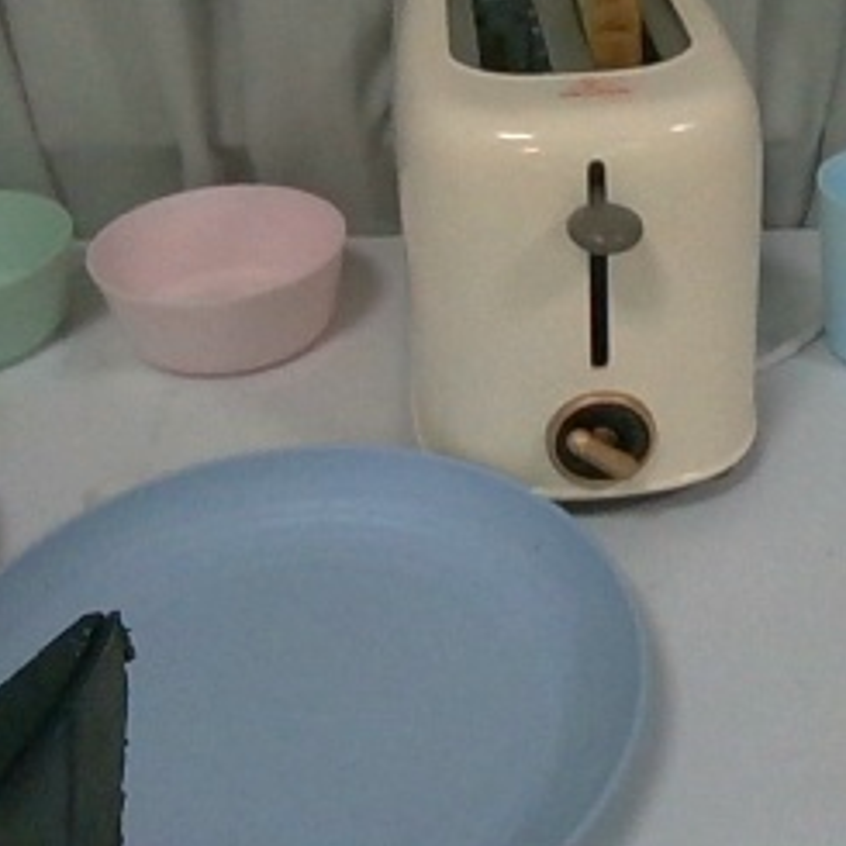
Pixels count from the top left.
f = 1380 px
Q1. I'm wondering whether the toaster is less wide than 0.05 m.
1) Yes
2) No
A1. 2

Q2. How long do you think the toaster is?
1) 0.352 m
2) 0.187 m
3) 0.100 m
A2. 2

